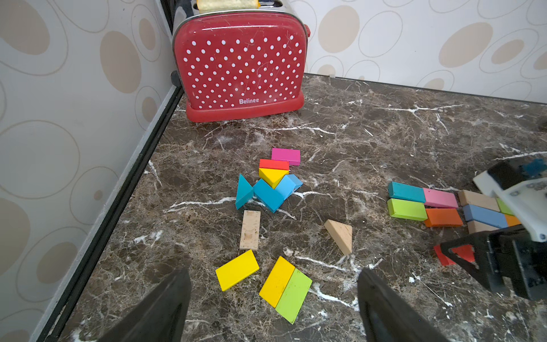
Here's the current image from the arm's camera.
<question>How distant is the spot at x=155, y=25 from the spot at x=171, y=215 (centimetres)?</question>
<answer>45.0</answer>
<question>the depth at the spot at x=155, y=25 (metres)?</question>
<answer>0.474</answer>
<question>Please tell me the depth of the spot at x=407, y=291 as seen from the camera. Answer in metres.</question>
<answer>0.299</answer>
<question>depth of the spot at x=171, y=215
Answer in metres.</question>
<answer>0.339</answer>
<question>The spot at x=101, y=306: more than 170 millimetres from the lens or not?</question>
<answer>Yes</answer>
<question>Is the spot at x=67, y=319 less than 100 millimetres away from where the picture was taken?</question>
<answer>No</answer>
